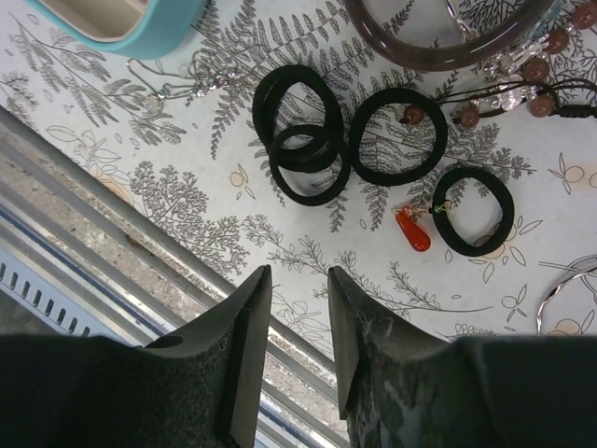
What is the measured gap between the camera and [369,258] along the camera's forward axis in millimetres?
183

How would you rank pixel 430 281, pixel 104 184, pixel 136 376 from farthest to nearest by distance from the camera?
pixel 104 184
pixel 430 281
pixel 136 376

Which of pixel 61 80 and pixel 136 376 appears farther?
pixel 61 80

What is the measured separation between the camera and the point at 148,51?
0.149m

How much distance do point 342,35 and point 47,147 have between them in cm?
18.4

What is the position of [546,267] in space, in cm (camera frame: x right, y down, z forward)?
(10.9, 1.7, 16.1)

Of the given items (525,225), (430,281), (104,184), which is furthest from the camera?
(104,184)

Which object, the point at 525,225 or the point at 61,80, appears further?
the point at 61,80

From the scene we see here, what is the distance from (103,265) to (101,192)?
0.052 metres

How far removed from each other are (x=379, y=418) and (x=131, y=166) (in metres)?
0.190

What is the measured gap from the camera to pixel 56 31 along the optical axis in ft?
0.606

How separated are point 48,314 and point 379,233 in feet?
0.826

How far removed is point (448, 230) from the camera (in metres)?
0.163

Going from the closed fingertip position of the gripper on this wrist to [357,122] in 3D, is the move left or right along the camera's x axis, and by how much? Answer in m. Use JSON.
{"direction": "right", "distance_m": 0.025}

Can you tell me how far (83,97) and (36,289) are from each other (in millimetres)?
153

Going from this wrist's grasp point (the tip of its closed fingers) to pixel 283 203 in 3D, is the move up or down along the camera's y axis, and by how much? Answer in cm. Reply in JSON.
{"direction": "up", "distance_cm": 3.1}

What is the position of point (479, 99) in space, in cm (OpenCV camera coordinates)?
(7.0, -5.1, 14.3)

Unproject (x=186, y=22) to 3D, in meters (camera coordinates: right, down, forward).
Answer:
(-0.048, -0.086, 0.151)

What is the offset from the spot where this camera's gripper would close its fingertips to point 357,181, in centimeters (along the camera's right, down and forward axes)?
(2.7, -4.0, 2.1)

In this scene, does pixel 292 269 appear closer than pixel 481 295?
No

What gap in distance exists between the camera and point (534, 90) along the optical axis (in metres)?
0.134

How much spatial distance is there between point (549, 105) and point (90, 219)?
24.5 cm

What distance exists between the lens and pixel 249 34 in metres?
0.160

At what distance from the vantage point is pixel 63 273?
24.8 centimetres

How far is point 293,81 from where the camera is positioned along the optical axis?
0.516 ft

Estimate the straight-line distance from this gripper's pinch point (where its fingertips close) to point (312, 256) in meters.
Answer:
0.043

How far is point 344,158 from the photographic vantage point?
0.161 m
